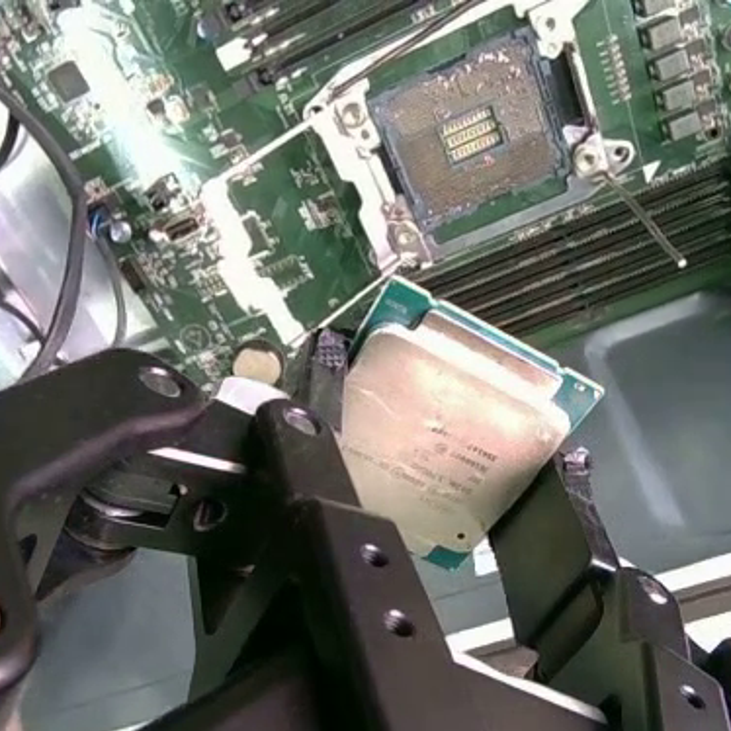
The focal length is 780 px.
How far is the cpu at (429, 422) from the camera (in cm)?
15.5
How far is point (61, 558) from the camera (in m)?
0.10
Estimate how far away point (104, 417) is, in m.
0.10
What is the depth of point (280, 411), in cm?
11.6
